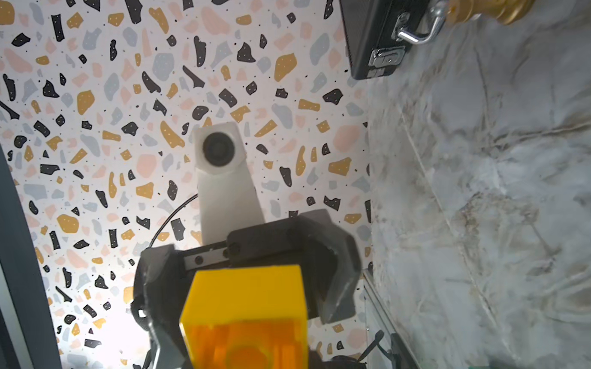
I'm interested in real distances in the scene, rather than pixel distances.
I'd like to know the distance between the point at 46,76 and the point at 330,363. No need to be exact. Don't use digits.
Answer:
Eight hundred seventy-nine millimetres
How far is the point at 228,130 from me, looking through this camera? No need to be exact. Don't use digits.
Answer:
One hundred ninety-nine millimetres
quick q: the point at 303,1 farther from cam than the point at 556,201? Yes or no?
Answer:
Yes
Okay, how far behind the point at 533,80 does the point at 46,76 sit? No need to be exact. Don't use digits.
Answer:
Four hundred twenty-five millimetres
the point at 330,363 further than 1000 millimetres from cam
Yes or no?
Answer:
No
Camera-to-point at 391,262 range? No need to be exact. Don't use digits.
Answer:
Five hundred forty-nine millimetres
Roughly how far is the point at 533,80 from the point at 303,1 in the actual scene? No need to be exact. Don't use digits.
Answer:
Five hundred thirty-nine millimetres
